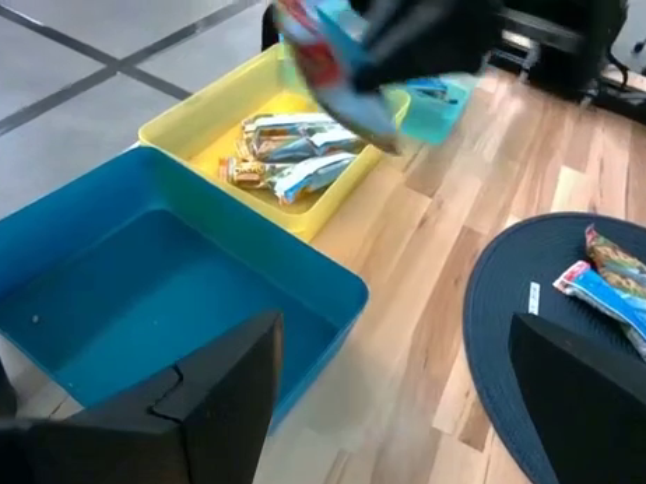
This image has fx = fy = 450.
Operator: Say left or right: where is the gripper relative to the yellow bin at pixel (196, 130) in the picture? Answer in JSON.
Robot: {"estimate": "right"}
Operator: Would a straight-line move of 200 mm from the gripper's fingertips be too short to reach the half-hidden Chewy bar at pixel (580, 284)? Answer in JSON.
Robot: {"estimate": true}
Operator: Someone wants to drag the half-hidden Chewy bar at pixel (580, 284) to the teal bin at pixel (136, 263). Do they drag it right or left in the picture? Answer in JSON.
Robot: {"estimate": "left"}
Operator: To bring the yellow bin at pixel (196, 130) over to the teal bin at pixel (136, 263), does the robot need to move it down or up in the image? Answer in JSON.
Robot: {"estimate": "down"}
